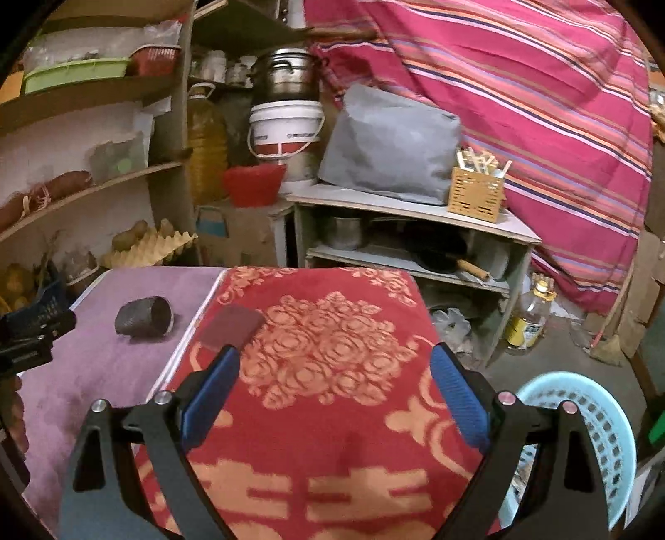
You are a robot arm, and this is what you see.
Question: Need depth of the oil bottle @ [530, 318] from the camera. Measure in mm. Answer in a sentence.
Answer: The camera is separated from the oil bottle @ [530, 318] by 815 millimeters.

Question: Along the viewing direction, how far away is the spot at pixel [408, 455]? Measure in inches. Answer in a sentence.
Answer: The spot at pixel [408, 455] is at a depth of 7.1 inches.

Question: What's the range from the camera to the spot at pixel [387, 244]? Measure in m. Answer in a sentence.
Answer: In camera coordinates, the spot at pixel [387, 244] has a depth of 0.943 meters.

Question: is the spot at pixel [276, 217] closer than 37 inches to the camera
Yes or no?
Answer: yes

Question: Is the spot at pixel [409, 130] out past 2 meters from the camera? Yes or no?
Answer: no

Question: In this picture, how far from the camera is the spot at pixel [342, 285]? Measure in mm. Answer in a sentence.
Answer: The distance from the camera to the spot at pixel [342, 285] is 430 millimeters.

